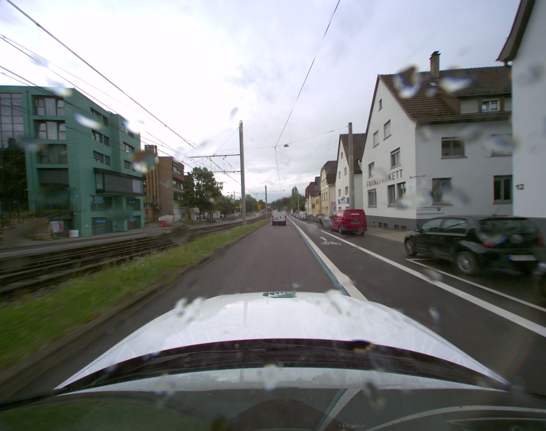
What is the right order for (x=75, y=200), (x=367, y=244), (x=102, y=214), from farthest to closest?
(x=102, y=214), (x=75, y=200), (x=367, y=244)

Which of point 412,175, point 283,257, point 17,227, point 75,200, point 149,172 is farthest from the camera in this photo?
point 149,172

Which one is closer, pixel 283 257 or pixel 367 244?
pixel 283 257

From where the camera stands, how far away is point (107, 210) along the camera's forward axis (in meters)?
31.4

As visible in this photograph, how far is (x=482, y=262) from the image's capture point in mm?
4820

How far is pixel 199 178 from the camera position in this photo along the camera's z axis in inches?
2032

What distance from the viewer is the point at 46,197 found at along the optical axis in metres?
29.4

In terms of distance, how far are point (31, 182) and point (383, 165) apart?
130 feet

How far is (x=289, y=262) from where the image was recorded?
6596 millimetres

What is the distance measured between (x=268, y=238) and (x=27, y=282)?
33.5 ft

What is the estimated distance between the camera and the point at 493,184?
45.2ft

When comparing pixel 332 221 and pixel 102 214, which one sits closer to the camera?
pixel 332 221

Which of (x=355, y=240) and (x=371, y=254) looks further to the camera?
(x=355, y=240)

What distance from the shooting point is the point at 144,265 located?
510cm

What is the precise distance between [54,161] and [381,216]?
38.5m

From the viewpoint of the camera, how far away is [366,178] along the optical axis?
75.8 ft

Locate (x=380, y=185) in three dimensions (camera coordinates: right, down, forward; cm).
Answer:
(993, -272, 1955)

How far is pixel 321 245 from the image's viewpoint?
10.2 metres

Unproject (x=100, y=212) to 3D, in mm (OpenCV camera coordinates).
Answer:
(-24752, -222, 28658)

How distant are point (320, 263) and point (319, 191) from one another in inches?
2044

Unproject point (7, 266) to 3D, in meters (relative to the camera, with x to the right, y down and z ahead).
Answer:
(-8.56, 1.64, 6.48)

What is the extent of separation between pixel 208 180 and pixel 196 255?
1941 inches

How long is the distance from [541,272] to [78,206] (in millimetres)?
36415
